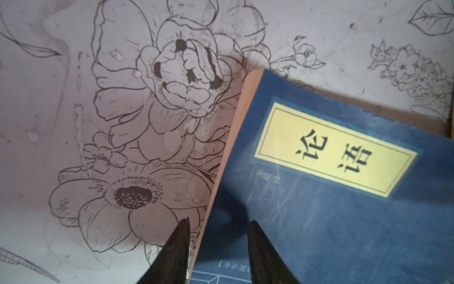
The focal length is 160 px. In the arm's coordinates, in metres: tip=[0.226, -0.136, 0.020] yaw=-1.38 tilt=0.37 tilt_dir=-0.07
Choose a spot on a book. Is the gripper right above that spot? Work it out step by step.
Book: at (341, 179)
Where the gripper would land: (216, 228)
Gap right in the picture ≈ 0.076 m
Gap up in the picture ≈ 0.028 m
Picture right, in the arm's axes = (cos(yaw), sin(yaw)) = (cos(-1.38), sin(-1.38)) = (0.190, -0.982)
Picture up, in the arm's axes = (-sin(yaw), cos(yaw)) = (0.982, 0.190)
Move = gap right × picture right + gap up × picture up = 0.076 × (0.190, -0.982) + 0.028 × (0.982, 0.190) = (0.042, -0.069) m
New position = tip + move = (0.226, -0.136) + (0.042, -0.069) = (0.268, -0.205) m
Distance to move = √(0.042² + (-0.069)²) = 0.081 m
Lined up (within 0.02 m)? 0.081 ≥ 0.02, so no
